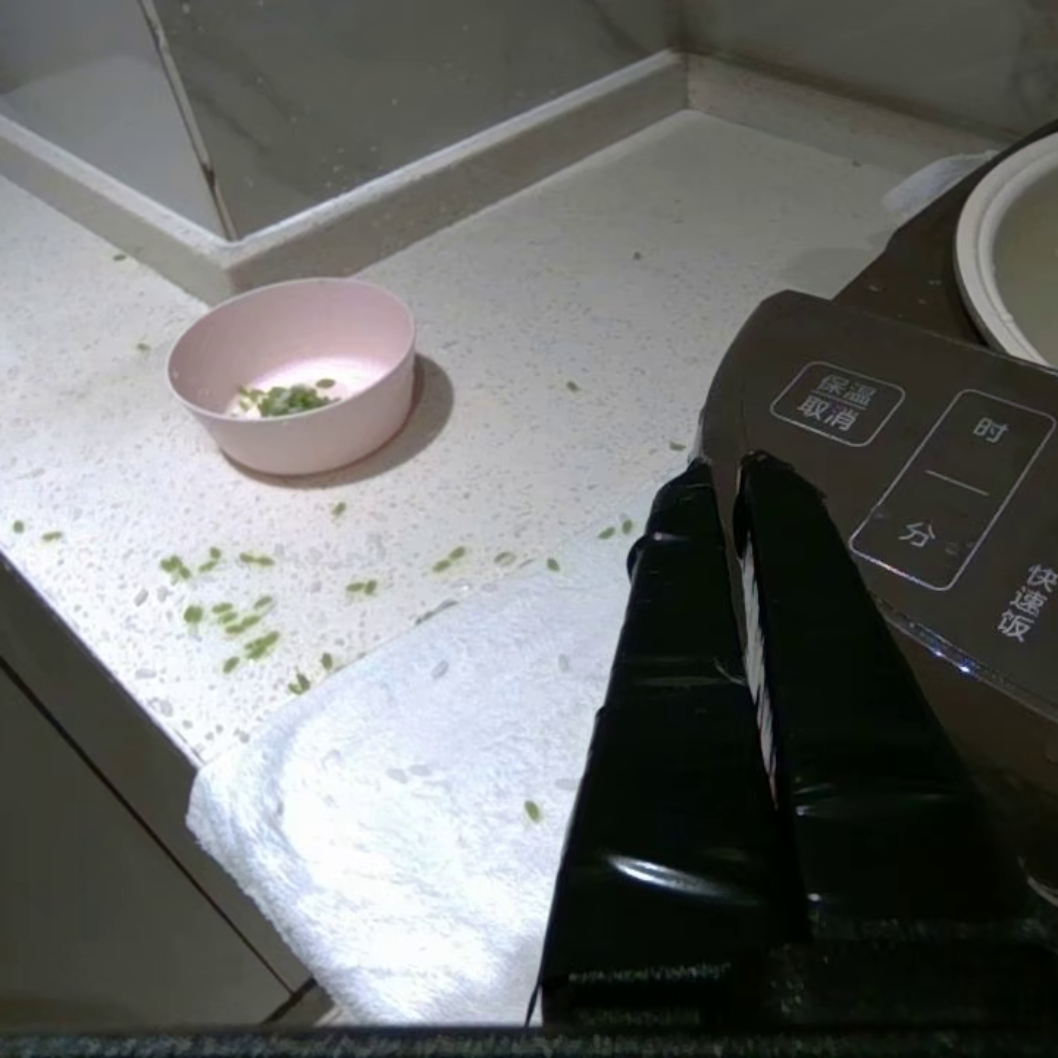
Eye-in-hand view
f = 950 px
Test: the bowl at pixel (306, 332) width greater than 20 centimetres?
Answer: No
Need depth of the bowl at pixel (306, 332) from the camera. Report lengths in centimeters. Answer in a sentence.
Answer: Relative to the camera, the bowl at pixel (306, 332) sits at a depth of 50.6 centimetres.
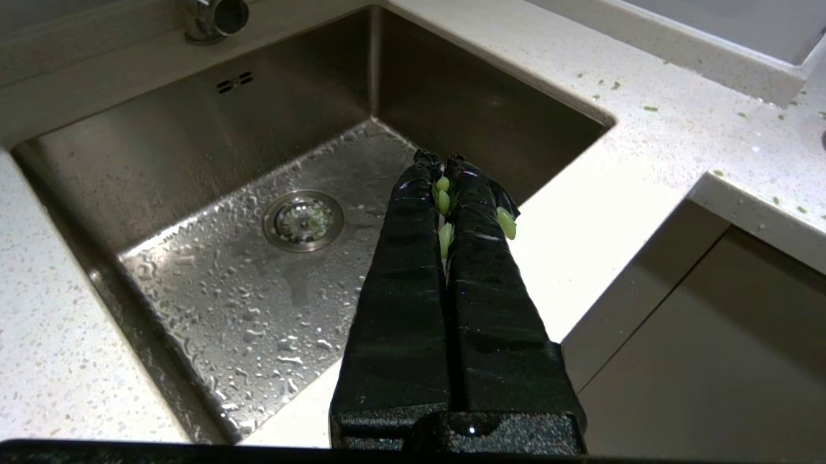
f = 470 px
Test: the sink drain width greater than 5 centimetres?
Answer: Yes
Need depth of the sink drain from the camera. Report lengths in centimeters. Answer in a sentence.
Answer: Relative to the camera, the sink drain sits at a depth of 66.7 centimetres.
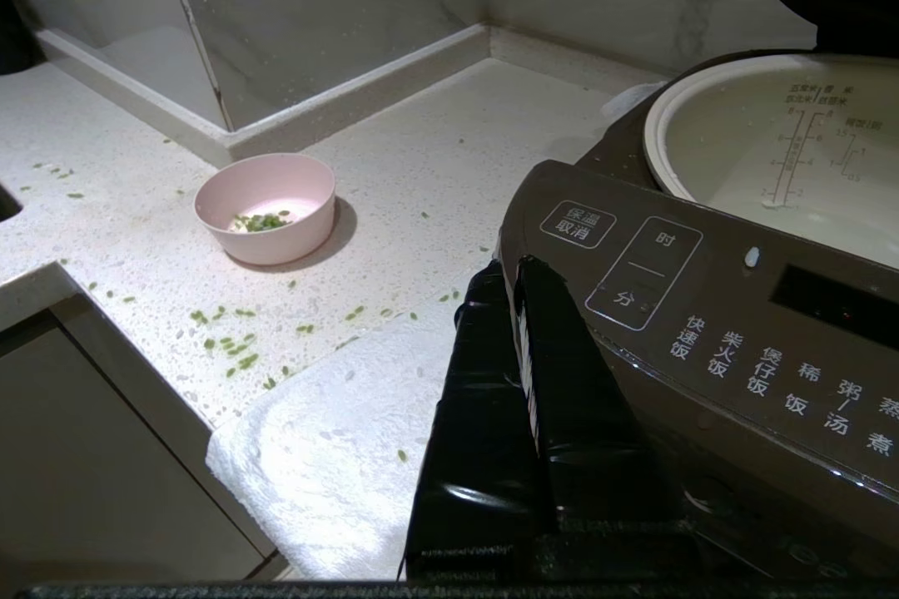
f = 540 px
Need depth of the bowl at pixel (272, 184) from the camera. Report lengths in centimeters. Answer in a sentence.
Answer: Relative to the camera, the bowl at pixel (272, 184) sits at a depth of 50.3 centimetres.
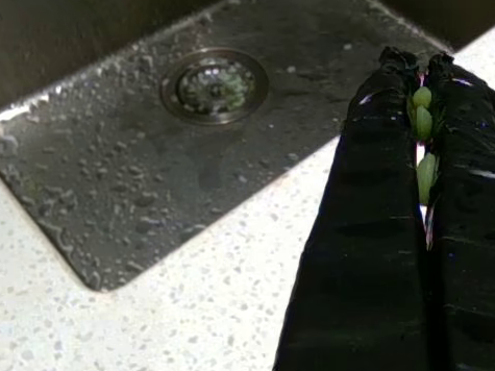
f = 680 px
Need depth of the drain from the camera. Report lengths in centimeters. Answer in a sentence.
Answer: Relative to the camera, the drain sits at a depth of 72.9 centimetres.
